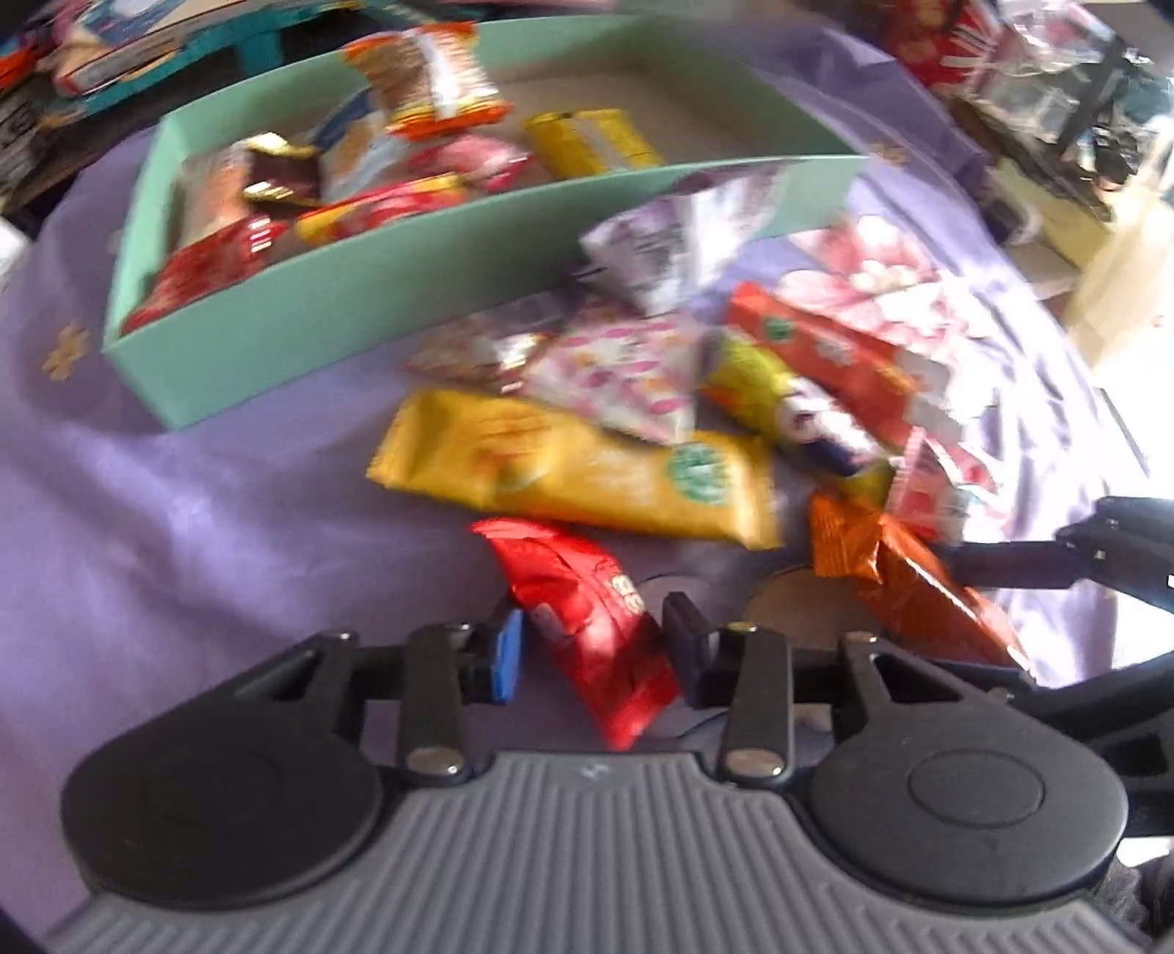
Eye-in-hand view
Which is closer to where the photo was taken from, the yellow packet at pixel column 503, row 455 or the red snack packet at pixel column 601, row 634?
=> the red snack packet
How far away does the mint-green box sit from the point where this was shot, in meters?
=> ~0.182 m
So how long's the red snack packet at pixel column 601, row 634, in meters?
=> ~0.065 m
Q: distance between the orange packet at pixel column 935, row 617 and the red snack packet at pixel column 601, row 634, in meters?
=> ~0.119 m
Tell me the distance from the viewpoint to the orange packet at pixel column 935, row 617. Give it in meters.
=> ~0.158 m
